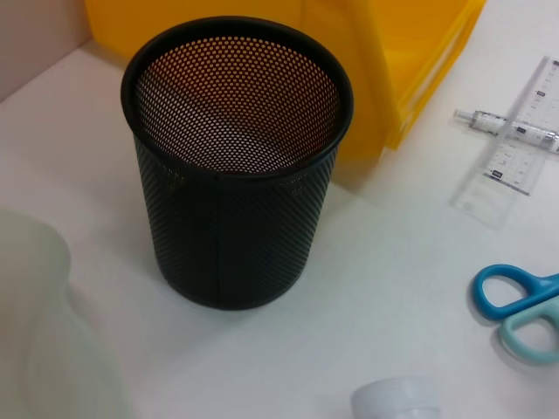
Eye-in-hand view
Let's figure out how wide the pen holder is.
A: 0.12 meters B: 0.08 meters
B
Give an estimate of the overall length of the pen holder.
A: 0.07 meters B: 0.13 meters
B
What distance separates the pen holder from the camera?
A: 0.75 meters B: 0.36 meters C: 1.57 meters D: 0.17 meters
D
